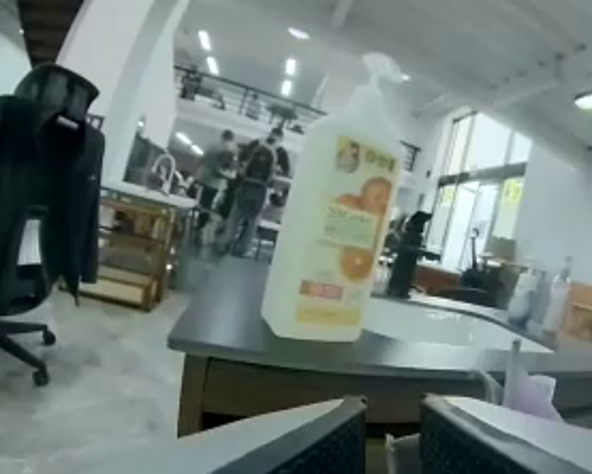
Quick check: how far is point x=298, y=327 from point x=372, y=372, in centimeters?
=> approx. 8.2 centimeters
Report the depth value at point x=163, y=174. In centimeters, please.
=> approx. 313.4 centimeters
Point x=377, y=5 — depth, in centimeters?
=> approx. 251.2 centimeters
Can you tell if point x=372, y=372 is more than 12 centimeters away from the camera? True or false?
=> true
